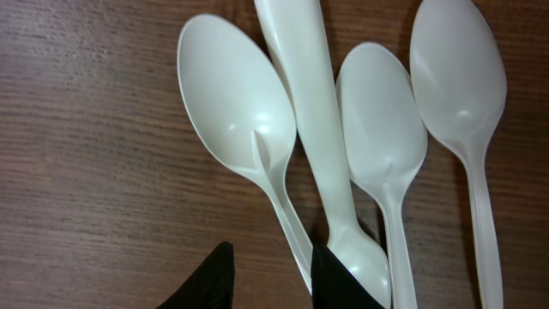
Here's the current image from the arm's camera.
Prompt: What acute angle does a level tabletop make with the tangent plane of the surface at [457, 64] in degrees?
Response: approximately 4°

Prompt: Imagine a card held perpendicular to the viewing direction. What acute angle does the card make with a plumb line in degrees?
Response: approximately 73°

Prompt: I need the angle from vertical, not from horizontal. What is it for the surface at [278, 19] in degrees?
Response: approximately 79°

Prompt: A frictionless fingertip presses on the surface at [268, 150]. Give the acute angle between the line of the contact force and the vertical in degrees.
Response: approximately 7°

